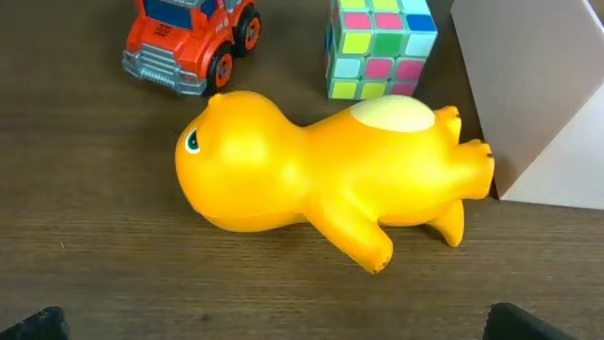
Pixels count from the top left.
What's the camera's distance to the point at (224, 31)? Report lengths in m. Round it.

0.26 metres from the camera.

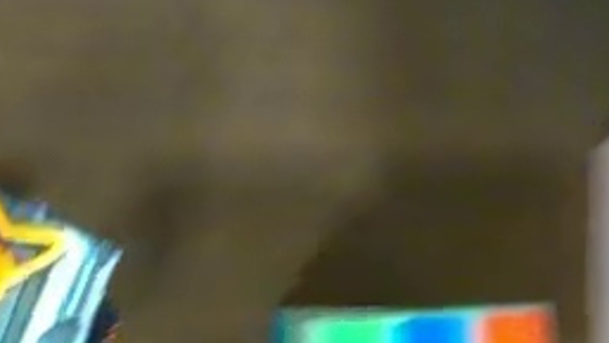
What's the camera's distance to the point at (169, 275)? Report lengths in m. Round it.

0.24 metres from the camera.

